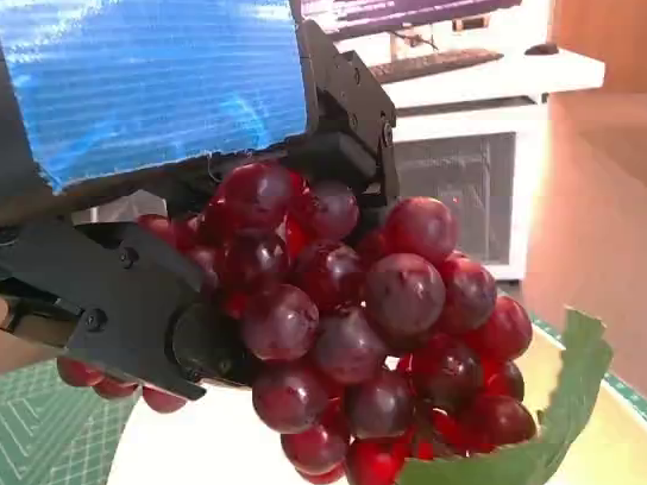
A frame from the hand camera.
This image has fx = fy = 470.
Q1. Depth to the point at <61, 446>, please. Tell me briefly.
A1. It's roughly 31 centimetres from the lens.

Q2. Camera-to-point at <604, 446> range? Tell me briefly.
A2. Estimated at 22 centimetres.

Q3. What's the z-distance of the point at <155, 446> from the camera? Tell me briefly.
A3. About 23 centimetres from the camera.

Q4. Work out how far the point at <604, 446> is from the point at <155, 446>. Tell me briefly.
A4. That's roughly 22 centimetres.

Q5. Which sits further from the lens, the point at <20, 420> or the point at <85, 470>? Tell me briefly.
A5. The point at <20, 420> is the more distant one.

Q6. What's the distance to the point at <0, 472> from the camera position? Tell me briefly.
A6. I'd say 29 centimetres.

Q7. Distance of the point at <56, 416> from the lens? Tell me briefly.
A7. The depth is 33 centimetres.

